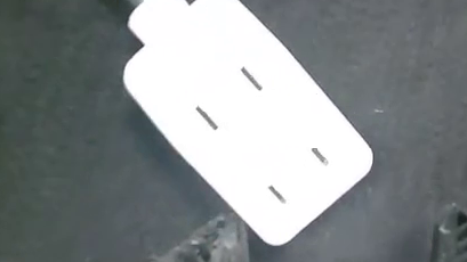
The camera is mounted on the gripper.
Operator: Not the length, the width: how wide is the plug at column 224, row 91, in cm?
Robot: 3.0 cm, roughly.
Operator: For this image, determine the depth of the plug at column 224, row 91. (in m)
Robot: About 0.105 m from the camera.
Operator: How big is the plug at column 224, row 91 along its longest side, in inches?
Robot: 2.3 in end to end.
